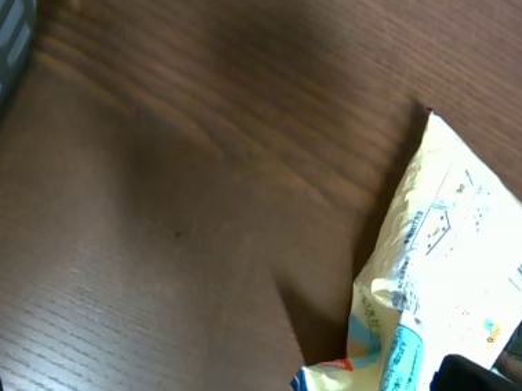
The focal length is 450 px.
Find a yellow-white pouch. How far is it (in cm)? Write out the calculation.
Position in the image: (466, 259)
Edge pixels: (358, 275), (500, 349)
Apparent size = √((500 − 358)² + (349 − 275)²) = 160 px
Actual size ≈ 9.7 cm
Distance from the camera = focal length × actual size / apparent size = 450 × 9.7 / 160 = 27.3 cm
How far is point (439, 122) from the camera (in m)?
0.264
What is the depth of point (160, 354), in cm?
26.2
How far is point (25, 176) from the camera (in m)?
0.255
